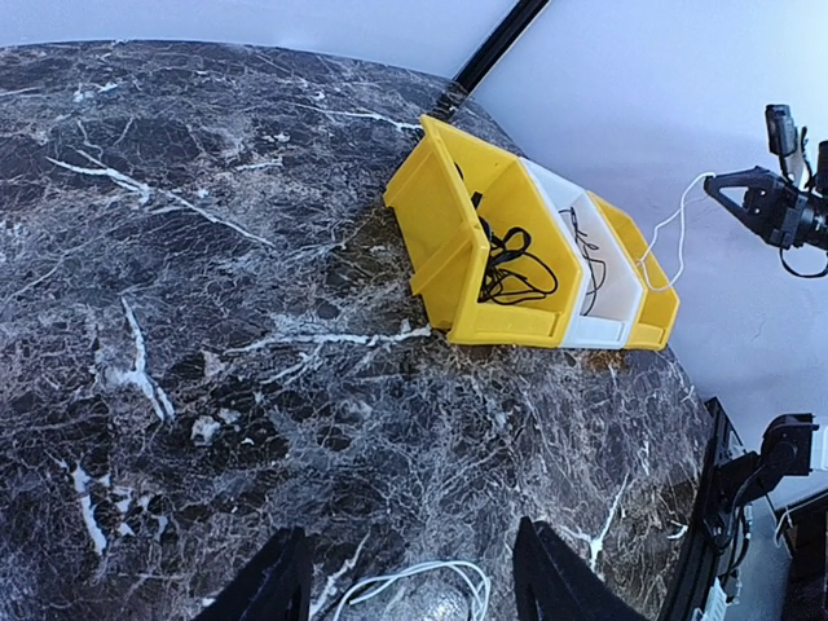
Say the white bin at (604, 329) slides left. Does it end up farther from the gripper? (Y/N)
N
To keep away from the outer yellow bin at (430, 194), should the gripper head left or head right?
left
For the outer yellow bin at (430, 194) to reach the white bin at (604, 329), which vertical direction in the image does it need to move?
down
